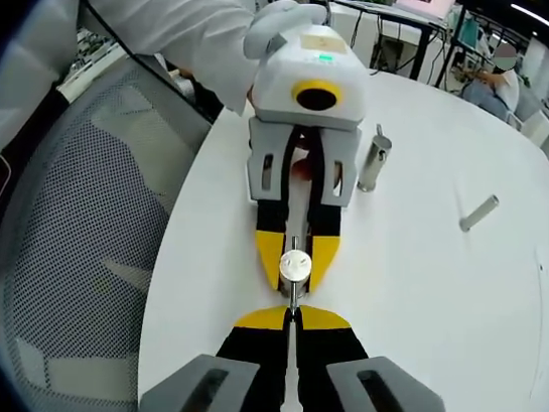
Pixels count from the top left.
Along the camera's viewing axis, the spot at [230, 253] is 190 millimeters out.
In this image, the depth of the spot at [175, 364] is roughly 135 millimeters.
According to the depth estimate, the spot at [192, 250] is 193 millimeters from the camera.
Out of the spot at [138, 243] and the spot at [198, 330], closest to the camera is the spot at [198, 330].
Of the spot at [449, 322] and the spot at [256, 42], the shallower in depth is the spot at [256, 42].
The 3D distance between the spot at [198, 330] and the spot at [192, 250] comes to 77 millimeters.
